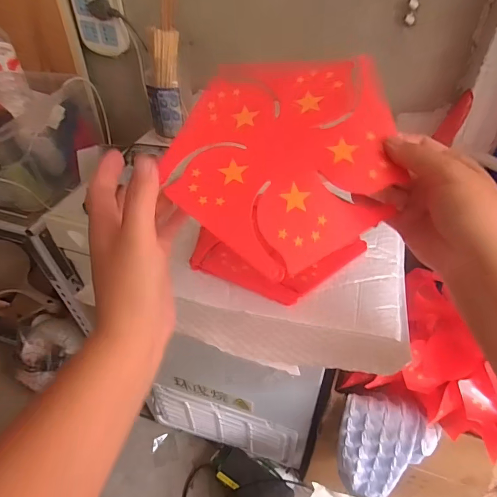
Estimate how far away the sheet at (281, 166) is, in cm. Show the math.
Edges: (287, 63), (287, 305)
Actual size ≈ 18.5 cm
Size in the image = 305 - 63 = 242 px
Focal length ≈ 370 px
Distance from the camera = focal length · actual size / size in the image = 370 · 18.5 / 242 = 28.3 cm
